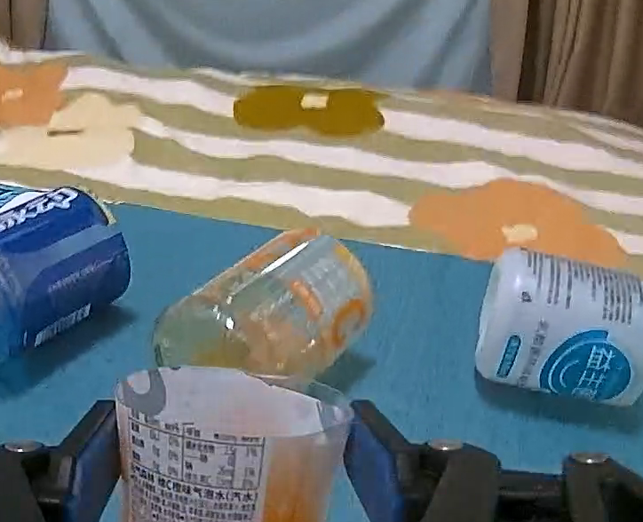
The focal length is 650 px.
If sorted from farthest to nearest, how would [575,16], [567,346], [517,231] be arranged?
[575,16]
[517,231]
[567,346]

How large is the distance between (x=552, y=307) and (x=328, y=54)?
55.56 inches

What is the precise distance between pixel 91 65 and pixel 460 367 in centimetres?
111.8

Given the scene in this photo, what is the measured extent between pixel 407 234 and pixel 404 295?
0.458 meters

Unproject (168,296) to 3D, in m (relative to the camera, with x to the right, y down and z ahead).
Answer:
(-0.080, 0.019, 0.340)

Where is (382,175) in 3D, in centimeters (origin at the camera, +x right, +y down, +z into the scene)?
(8.7, -12.0, 92.9)

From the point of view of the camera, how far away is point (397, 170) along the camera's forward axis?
37.20 inches

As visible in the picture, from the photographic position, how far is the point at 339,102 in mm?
1131

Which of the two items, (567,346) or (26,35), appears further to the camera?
(26,35)

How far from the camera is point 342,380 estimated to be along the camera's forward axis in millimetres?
291

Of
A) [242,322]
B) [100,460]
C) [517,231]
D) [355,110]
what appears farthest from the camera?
[355,110]

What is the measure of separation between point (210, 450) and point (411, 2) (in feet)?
5.060

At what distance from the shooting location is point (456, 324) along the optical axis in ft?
1.099

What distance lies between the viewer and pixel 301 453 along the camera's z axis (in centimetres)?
11.3

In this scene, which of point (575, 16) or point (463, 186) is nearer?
point (463, 186)

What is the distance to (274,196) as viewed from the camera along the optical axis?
2.832 feet

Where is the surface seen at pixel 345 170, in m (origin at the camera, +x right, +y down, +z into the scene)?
(0.036, -0.129, 0.938)

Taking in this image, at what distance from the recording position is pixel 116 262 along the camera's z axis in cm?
29.7

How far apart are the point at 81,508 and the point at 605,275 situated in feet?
0.790

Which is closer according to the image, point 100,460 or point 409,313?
point 100,460

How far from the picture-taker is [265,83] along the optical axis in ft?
4.005

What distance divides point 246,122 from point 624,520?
102.6cm

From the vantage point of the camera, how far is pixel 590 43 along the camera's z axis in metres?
1.354
